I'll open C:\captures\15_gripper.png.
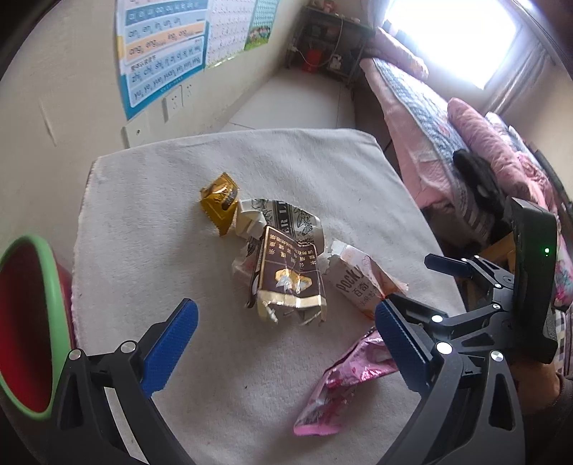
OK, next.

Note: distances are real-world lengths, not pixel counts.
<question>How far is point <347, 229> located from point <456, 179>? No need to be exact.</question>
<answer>About 346 millimetres, straight-line.</answer>
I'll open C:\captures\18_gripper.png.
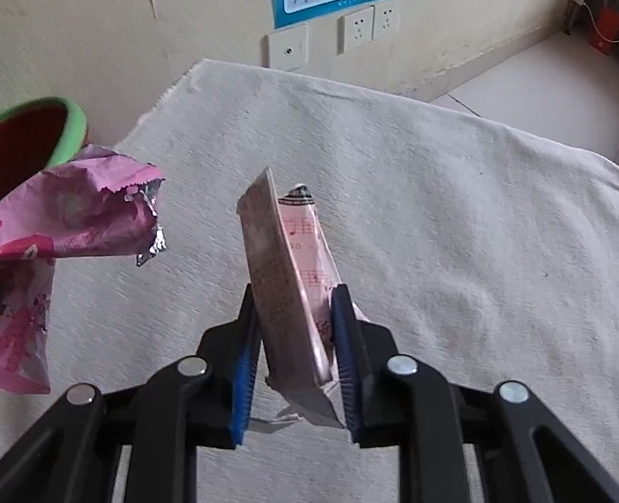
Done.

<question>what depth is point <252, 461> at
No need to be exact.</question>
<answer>196 millimetres or so.</answer>
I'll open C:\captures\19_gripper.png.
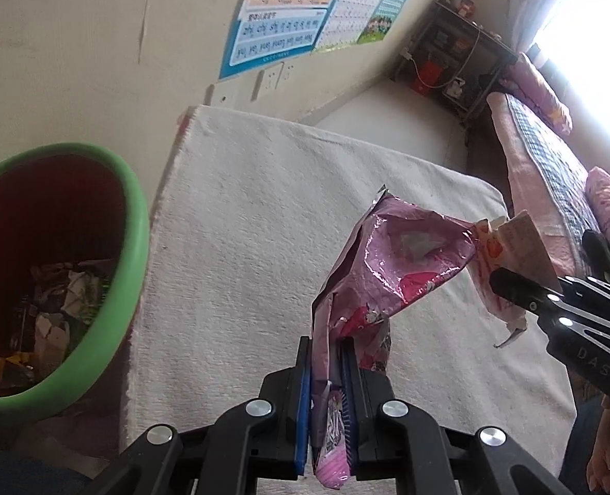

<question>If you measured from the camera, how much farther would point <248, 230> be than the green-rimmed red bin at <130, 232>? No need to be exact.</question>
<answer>89 millimetres.</answer>
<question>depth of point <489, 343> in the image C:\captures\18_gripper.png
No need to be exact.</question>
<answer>That's 232 millimetres.</answer>
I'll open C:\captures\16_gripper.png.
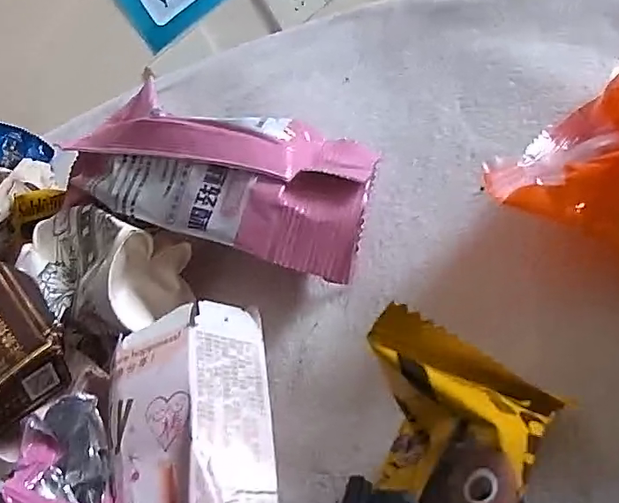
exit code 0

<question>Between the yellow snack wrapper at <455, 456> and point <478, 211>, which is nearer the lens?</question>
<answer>The yellow snack wrapper at <455, 456> is closest.</answer>
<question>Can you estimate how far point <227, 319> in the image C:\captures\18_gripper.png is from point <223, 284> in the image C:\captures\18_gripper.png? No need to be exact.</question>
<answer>They're about 26 millimetres apart.</answer>
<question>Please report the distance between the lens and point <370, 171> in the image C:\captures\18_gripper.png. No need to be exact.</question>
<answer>The depth is 307 millimetres.</answer>
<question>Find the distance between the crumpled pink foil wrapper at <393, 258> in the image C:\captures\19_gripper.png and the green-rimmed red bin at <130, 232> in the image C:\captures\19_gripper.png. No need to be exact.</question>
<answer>Looks like 167 millimetres.</answer>
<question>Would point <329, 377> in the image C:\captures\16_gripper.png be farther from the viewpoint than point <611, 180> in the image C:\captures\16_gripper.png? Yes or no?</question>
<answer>yes</answer>
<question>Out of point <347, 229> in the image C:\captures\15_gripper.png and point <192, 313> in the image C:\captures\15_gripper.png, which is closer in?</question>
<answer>Point <192, 313> in the image C:\captures\15_gripper.png, I think.</answer>
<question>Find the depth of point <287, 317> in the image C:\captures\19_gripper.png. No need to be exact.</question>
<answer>Approximately 245 millimetres.</answer>
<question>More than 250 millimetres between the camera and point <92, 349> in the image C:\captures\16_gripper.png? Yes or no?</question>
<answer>no</answer>
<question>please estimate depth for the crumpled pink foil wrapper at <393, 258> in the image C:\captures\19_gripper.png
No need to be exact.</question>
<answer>I'd estimate 130 millimetres.</answer>
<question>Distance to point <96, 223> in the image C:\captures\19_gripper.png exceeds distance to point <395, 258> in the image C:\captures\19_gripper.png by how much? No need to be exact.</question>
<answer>About 146 millimetres further away.</answer>
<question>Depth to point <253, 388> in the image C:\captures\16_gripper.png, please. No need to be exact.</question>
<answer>About 141 millimetres from the camera.</answer>
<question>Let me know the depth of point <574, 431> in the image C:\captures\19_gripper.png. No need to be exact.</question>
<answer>Its depth is about 259 millimetres.</answer>
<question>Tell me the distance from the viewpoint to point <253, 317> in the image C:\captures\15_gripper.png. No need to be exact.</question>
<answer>Estimated at 206 millimetres.</answer>
